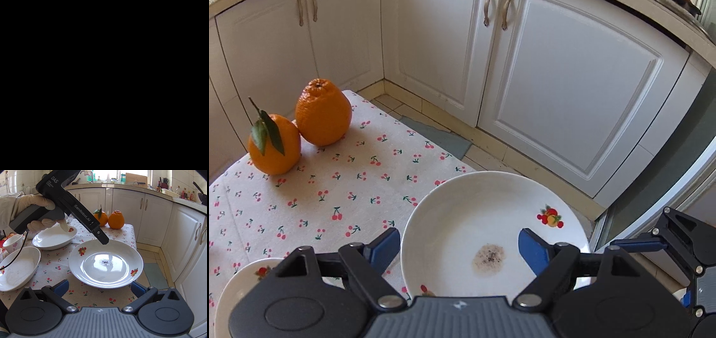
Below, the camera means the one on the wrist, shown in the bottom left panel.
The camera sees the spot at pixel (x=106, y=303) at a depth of 17 centimetres.
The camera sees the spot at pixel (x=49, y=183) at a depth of 10 centimetres.
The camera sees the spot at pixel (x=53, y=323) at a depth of 4 centimetres.
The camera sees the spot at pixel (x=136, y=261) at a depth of 23 centimetres.
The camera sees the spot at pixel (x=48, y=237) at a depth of 37 centimetres.
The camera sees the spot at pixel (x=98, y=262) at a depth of 25 centimetres.
